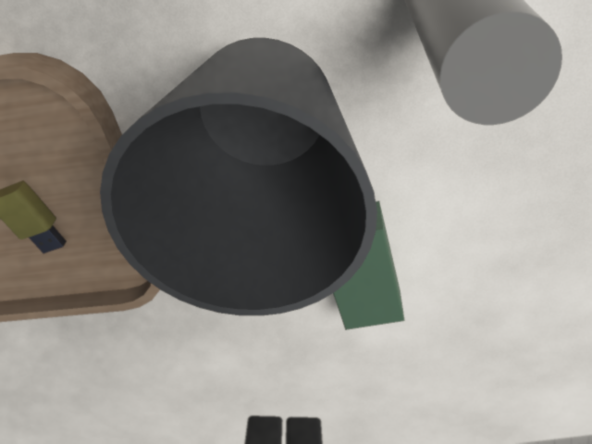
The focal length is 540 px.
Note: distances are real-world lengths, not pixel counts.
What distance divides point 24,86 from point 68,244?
80 mm

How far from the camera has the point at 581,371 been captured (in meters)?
0.304

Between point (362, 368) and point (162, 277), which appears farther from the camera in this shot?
point (362, 368)

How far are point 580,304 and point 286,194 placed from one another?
0.168 meters

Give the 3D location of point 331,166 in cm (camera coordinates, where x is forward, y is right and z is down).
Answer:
(19.6, 1.3, -2.0)

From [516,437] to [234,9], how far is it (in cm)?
30.9

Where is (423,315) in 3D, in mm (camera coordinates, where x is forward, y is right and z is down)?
(283, 66, 49)

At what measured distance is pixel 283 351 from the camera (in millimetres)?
305

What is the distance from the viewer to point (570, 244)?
0.250 meters

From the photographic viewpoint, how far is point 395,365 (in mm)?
308

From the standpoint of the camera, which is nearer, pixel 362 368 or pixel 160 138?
pixel 160 138

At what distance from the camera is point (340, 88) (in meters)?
0.209

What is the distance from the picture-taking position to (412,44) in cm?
19.7

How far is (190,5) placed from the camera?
0.632ft

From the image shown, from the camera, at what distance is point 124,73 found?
0.687ft

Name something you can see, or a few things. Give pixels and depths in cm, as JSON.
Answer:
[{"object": "plug", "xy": [30, 216], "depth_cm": 23.8}, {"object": "cup", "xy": [242, 186], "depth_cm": 21.6}, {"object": "cylinder", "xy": [488, 55], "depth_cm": 11.6}, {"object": "block", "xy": [372, 287], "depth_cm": 24.2}]

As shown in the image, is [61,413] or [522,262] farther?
[61,413]

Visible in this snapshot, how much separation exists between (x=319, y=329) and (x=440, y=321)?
2.53 inches
